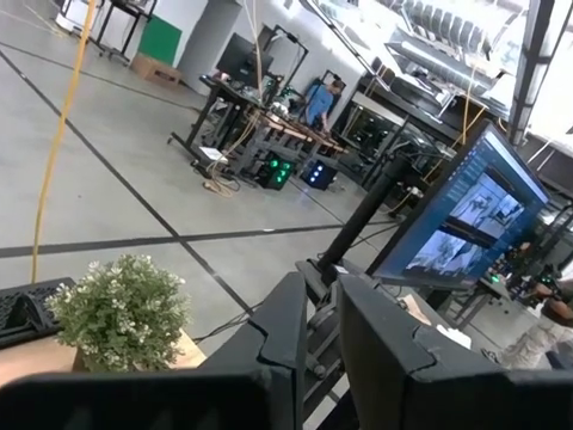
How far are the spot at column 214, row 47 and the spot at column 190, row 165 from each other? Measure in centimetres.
Close to 290.6 cm.
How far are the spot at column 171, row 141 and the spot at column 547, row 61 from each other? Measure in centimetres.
Close to 374.1 cm.
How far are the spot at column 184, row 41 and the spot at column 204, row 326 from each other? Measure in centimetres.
Close to 551.7 cm.
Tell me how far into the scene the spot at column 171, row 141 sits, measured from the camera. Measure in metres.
4.616 m.
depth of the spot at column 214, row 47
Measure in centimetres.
Depth: 622.4 cm.
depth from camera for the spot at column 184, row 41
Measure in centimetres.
630.5 cm from the camera.
